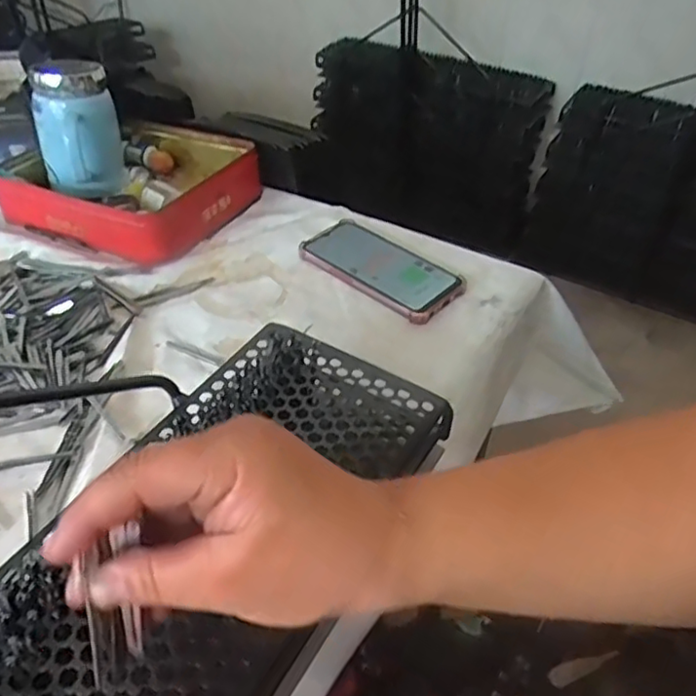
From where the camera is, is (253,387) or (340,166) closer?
(253,387)

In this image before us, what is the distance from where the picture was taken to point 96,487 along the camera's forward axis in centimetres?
23.0

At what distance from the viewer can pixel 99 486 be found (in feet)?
0.756

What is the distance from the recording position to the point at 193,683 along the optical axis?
0.916 ft

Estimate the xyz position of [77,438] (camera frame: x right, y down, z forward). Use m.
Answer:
(-0.196, 0.065, 0.460)

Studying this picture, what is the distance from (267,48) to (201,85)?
32.1 cm

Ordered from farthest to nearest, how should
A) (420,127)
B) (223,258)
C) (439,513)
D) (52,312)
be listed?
1. (420,127)
2. (223,258)
3. (52,312)
4. (439,513)

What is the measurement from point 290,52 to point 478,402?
4.781 ft

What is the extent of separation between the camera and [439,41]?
1.412m

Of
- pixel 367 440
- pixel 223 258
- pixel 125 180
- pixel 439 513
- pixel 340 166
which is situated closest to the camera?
pixel 439 513

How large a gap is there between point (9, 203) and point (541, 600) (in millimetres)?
673

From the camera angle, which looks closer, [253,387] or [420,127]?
[253,387]

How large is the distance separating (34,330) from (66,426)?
0.357 feet

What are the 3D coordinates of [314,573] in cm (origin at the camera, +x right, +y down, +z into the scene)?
(-1.3, 8.5, 23.9)

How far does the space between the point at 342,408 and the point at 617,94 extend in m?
1.425

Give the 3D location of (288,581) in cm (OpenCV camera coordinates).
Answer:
(-2.2, 8.7, 23.6)

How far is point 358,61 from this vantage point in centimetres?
151.7

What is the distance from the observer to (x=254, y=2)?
1655mm

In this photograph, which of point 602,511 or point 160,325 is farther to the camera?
point 160,325

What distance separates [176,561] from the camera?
237 mm

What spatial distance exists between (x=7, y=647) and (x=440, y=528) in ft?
0.655

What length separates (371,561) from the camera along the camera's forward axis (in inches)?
9.72

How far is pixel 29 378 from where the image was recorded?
19.63 inches
